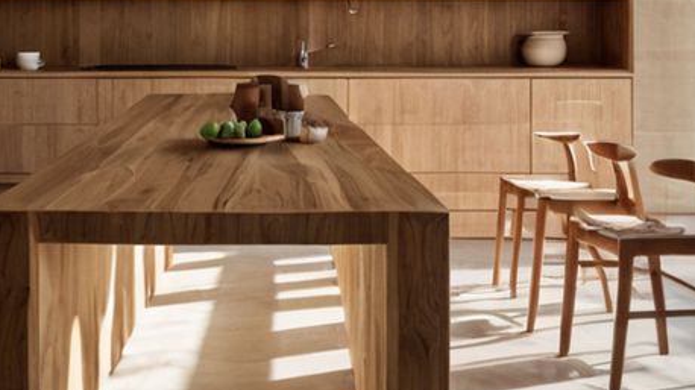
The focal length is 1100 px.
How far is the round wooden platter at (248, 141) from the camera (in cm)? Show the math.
Edges: (206, 145), (285, 140)
Actual span ≈ 26.5 cm
Span in pixels = √((285 − 206)² + (145 − 140)²) = 79 px
Depth = focal length × actual span ÷ span in pixels = 1100 × 26.5 ÷ 79 = 369.0 cm
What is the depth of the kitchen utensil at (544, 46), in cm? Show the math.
Edges: (520, 49), (567, 49)
Actual span ≈ 31.3 cm
Span in pixels = 567 − 520 = 47 px
Depth = focal length × actual span ÷ span in pixels = 1100 × 31.3 ÷ 47 = 732.6 cm
